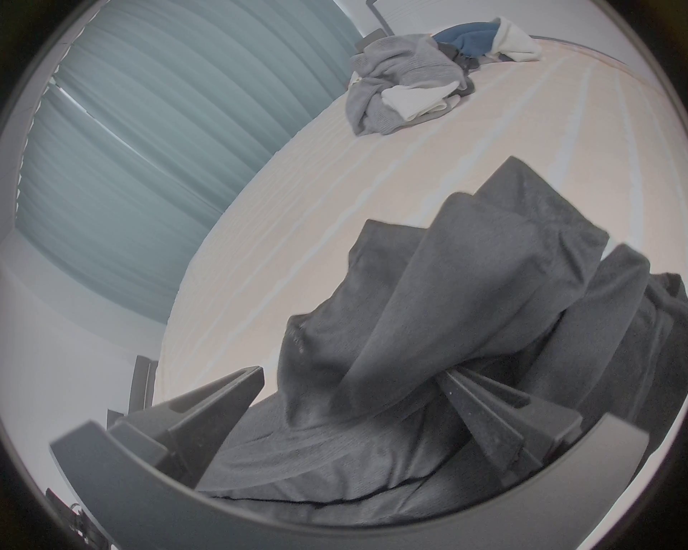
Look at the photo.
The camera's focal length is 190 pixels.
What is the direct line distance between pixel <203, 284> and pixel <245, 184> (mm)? ~1029mm
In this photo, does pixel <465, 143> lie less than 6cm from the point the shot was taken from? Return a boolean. False
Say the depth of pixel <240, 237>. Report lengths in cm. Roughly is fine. ~45cm
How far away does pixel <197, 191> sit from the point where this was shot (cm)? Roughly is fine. ~108cm
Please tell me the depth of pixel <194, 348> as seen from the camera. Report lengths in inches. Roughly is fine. ~14in
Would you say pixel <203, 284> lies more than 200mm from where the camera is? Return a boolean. True
